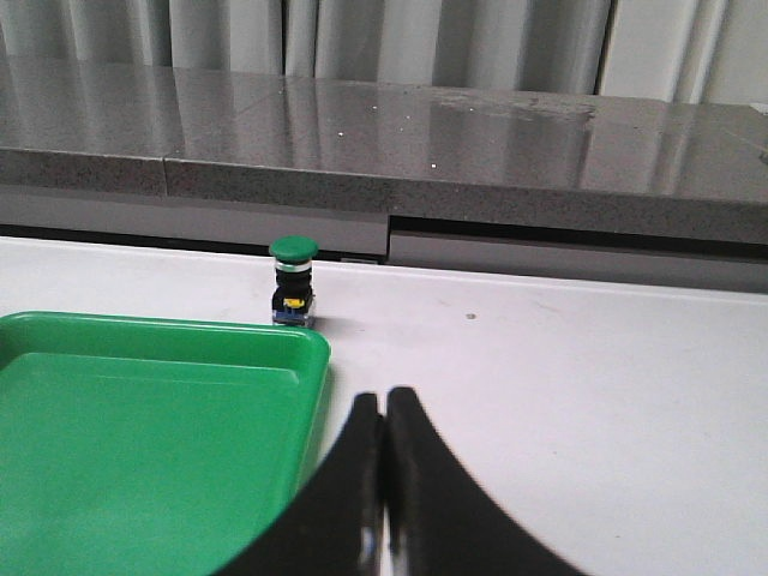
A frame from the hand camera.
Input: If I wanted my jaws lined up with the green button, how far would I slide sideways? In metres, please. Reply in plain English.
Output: 0.07 m to the left to line up with the green button.
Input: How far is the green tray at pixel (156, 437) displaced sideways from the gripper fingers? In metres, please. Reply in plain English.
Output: For the green tray: 0.14 m to the left.
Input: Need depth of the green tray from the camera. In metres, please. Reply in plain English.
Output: 0.37 m, roughly.
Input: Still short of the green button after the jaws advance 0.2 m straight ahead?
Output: yes
